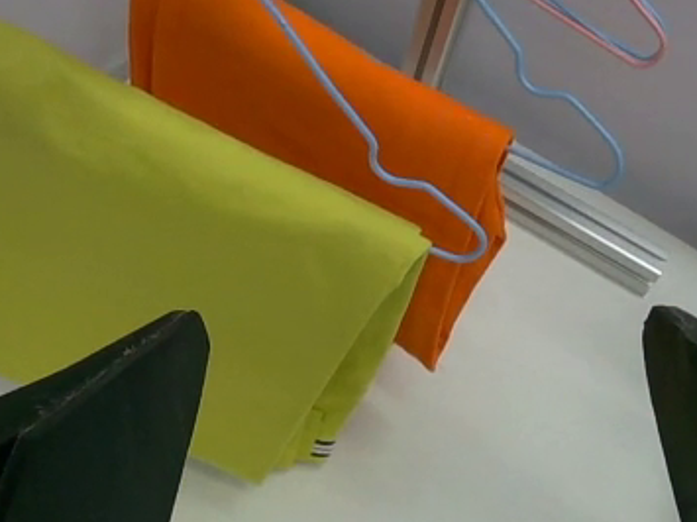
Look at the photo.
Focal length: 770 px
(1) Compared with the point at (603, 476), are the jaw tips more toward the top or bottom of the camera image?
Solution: Top
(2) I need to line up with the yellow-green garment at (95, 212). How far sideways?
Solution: 17.9 centimeters left
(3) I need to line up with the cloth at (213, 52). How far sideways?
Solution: 13.6 centimeters left
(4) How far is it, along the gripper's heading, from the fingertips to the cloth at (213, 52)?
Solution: 32.5 centimeters
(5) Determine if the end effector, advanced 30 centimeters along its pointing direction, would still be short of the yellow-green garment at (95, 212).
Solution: No
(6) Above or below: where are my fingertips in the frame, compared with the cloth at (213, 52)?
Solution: Below
